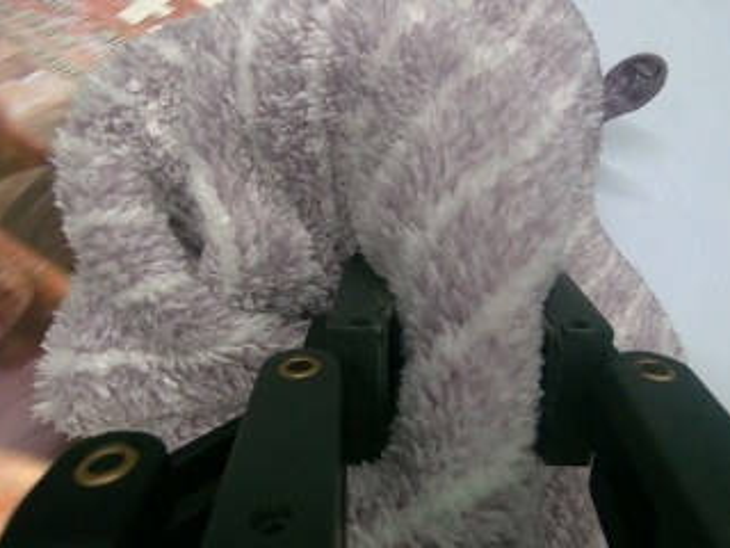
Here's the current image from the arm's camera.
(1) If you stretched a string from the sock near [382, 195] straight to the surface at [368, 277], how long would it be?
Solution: 1.5 cm
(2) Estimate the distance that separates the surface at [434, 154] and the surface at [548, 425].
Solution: 4.5 cm
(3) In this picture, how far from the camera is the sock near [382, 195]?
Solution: 8.0 cm
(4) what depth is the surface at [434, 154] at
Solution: 7.7 cm
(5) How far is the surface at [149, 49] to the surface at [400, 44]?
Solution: 4.9 cm
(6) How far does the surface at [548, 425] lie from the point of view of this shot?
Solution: 7.2 cm
